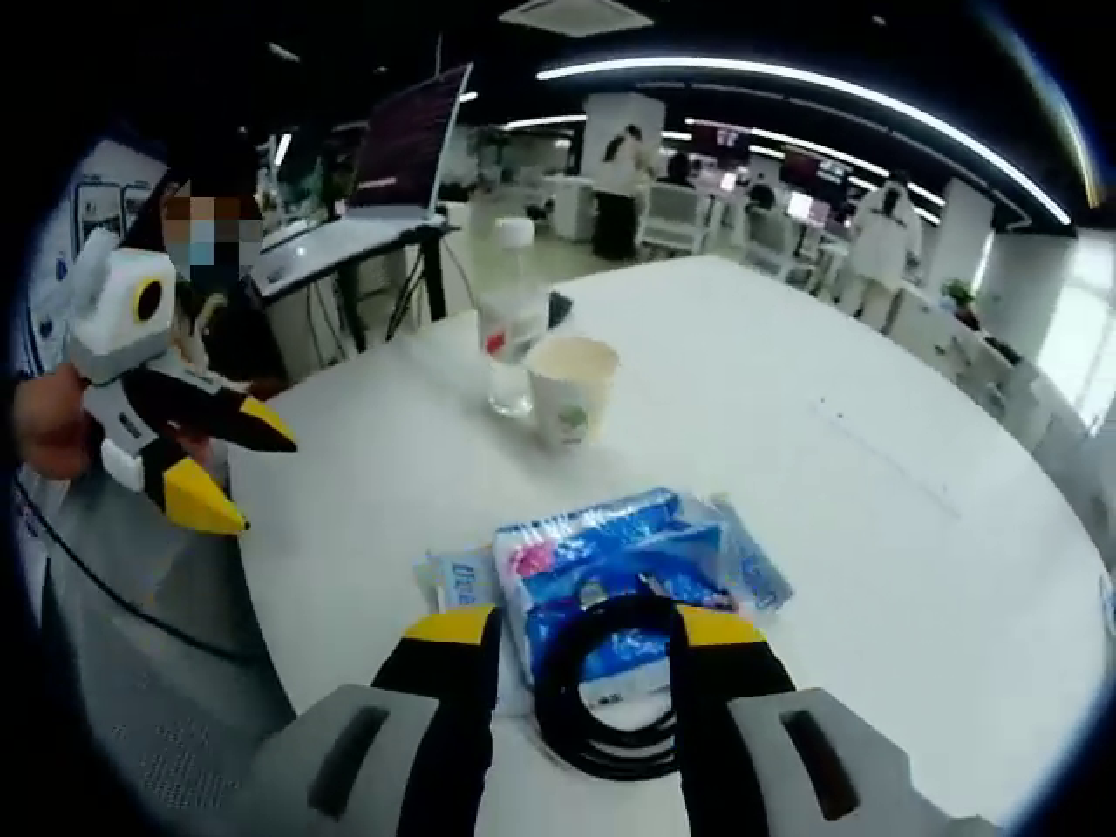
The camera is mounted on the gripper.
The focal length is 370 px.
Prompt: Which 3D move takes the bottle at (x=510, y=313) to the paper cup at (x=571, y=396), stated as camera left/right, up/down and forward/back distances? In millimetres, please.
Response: 48 mm to the right, then 68 mm down, then 10 mm back

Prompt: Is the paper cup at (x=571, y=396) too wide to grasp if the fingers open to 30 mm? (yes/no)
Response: yes

